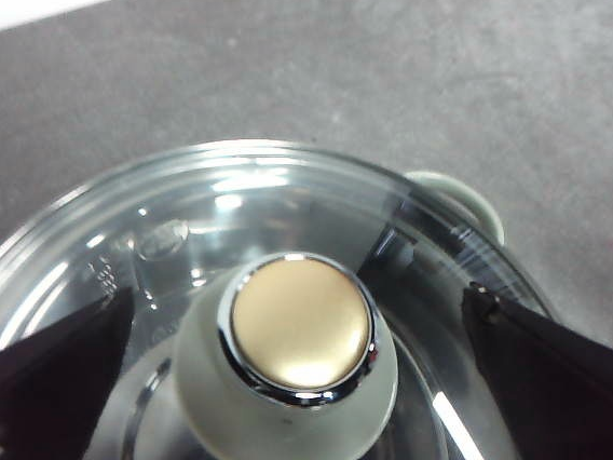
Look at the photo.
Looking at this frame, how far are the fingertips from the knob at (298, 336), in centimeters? 1.5
